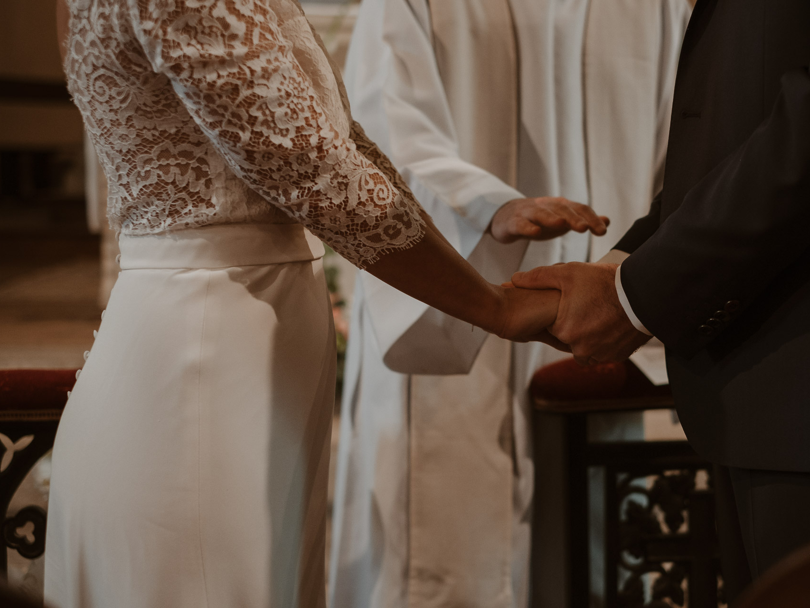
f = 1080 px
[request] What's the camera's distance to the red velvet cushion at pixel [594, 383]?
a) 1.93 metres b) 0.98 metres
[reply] a)
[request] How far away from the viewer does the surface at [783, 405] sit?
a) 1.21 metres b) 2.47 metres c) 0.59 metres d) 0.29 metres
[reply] a)
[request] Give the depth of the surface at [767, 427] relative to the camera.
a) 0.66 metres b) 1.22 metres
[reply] b)
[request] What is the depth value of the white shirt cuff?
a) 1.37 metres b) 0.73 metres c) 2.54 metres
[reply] a)
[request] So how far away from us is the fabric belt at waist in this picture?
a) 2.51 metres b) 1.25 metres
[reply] b)
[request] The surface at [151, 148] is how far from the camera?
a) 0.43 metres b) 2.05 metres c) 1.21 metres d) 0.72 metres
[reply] c)
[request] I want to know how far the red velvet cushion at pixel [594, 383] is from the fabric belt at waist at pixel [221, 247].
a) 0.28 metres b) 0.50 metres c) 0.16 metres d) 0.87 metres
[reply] d)
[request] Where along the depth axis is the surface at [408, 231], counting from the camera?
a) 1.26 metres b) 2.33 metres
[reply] a)
